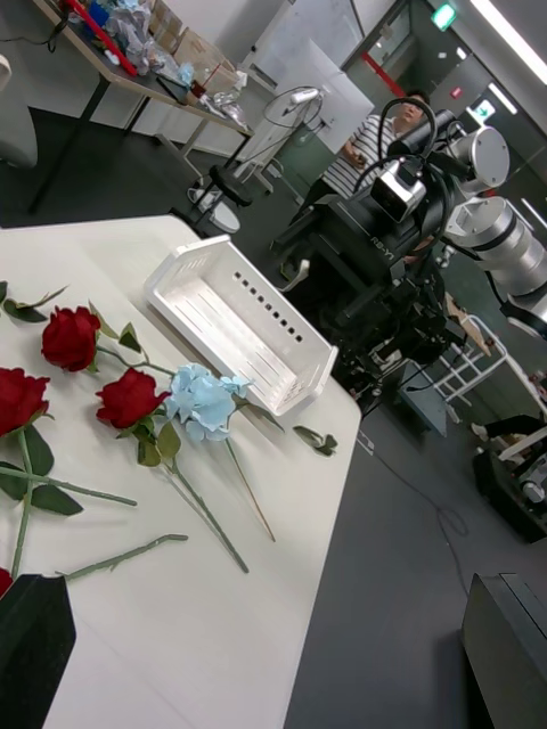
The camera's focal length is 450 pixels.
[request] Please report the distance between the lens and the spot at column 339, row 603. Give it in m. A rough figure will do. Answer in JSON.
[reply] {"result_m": 1.8}
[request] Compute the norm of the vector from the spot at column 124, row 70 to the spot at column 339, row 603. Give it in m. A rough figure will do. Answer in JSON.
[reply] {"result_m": 2.4}
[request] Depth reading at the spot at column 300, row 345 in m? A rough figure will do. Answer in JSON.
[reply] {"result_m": 1.0}
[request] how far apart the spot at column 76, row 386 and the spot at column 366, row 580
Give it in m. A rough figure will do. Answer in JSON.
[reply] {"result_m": 1.8}
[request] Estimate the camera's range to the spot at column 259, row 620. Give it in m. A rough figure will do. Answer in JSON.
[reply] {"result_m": 0.6}
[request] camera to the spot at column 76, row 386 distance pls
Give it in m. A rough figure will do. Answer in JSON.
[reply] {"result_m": 0.6}
